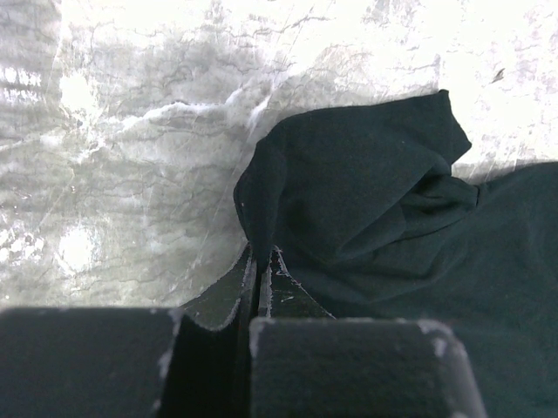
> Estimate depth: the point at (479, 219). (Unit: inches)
The camera is 10.9 in from the point at (479, 219).
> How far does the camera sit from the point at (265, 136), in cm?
Its depth is about 19.5 cm.
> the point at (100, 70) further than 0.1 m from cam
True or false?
True.
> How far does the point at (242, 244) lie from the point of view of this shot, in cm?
About 21.0 cm from the camera.
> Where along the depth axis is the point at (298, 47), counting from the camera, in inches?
Estimated at 7.4 in.
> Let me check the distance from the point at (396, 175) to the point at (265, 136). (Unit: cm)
It comes to 8.9 cm.
